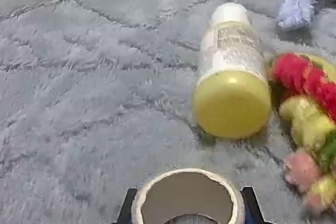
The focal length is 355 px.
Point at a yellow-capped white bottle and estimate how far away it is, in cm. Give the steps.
Pixel: (232, 79)
Endpoints: (197, 71), (266, 71)
Size in pixels = 266 - 197 = 69 px
True size ≈ 2.7 cm
Distance = focal length · true size / size in pixels = 355 · 2.7 / 69 = 13.9 cm
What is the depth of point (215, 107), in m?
0.14
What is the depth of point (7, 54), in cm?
17.6
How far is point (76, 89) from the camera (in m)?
0.16
